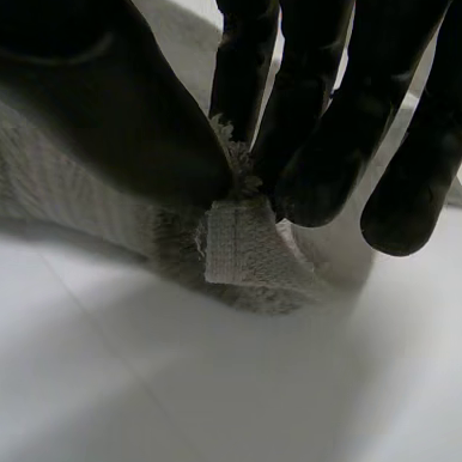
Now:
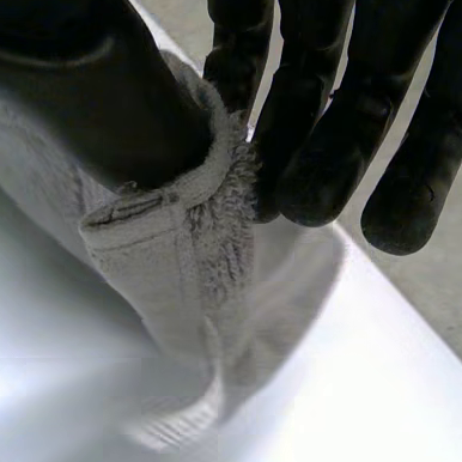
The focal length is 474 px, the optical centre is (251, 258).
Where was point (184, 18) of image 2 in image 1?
out of view
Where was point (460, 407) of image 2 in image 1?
out of view
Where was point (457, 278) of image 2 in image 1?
out of view
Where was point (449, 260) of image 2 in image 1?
out of view
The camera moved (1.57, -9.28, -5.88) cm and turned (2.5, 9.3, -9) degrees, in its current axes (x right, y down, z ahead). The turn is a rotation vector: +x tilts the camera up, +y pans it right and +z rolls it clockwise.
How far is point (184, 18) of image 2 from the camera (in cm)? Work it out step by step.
Match in image 1: out of view, so can't triangulate
Depth ≈ 76.7 cm
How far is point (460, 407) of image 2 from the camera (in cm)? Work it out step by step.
Match in image 1: out of view, so can't triangulate
Depth ≈ 50.8 cm
